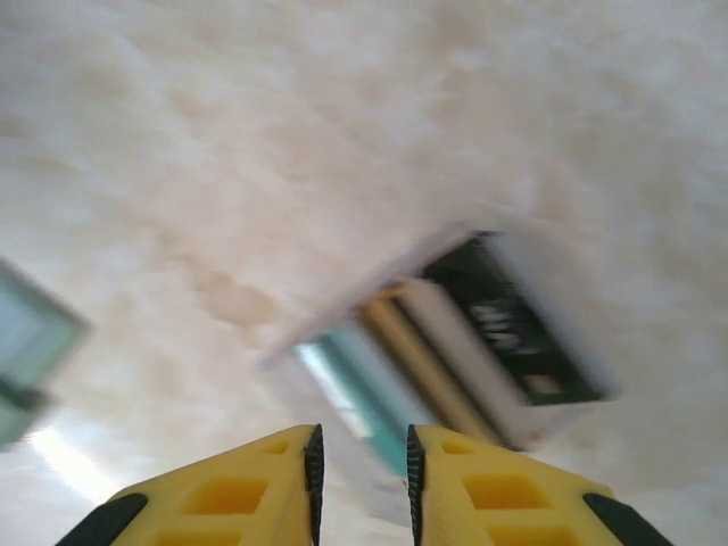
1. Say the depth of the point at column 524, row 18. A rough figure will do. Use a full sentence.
The scene depth at the point at column 524, row 18 is 29 cm.
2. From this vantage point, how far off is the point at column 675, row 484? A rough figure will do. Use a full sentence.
From the viewpoint of this photo, the point at column 675, row 484 is 27 cm away.
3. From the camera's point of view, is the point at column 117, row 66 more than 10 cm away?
Yes.
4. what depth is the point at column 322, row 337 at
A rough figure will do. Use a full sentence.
The camera's distance to the point at column 322, row 337 comes out to 20 cm.
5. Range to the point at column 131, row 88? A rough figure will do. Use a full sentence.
Along the camera's viewing axis, the point at column 131, row 88 is 24 cm out.
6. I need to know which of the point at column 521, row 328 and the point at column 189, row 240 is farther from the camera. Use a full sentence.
Of the point at column 521, row 328 and the point at column 189, row 240, the more remote from the camera is the point at column 189, row 240.
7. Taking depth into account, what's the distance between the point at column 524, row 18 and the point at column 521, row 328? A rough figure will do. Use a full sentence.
The straight-line distance between the point at column 524, row 18 and the point at column 521, row 328 is 22 cm.
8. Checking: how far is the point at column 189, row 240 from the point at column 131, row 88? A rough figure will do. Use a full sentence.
A string stretched from the point at column 189, row 240 to the point at column 131, row 88 would measure 9 cm.
